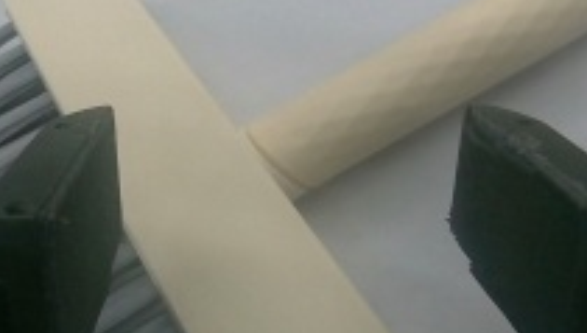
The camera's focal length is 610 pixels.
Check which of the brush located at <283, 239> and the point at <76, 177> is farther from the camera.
the brush located at <283, 239>
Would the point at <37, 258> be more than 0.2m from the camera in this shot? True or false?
false
